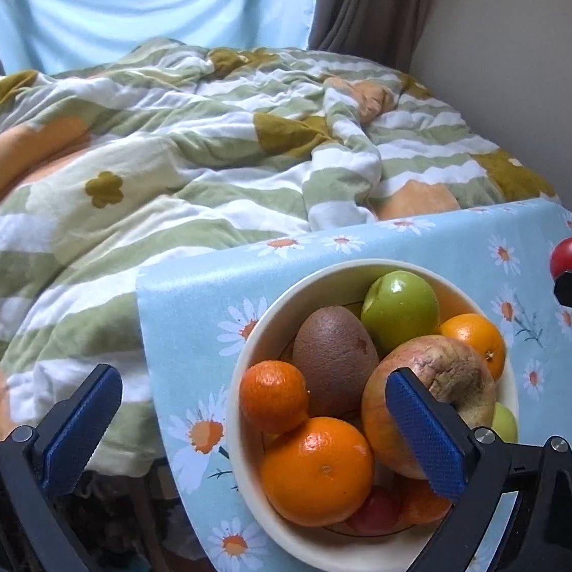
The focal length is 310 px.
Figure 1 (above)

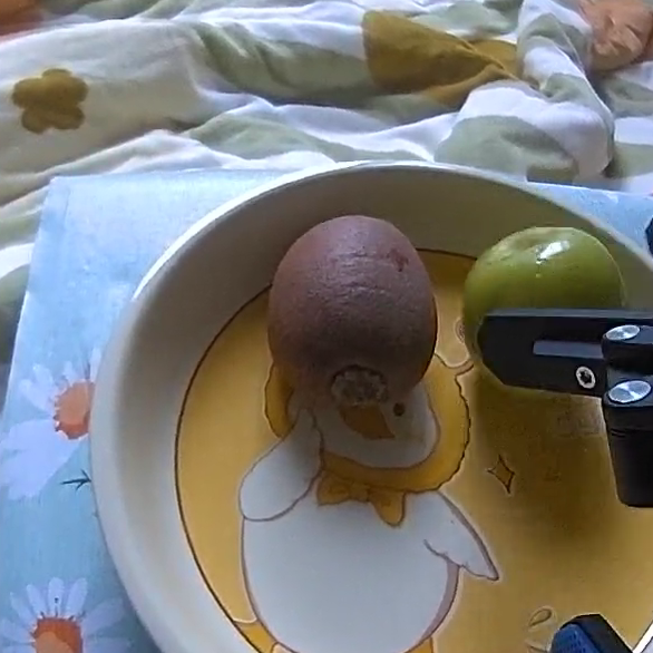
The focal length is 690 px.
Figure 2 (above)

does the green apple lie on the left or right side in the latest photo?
right

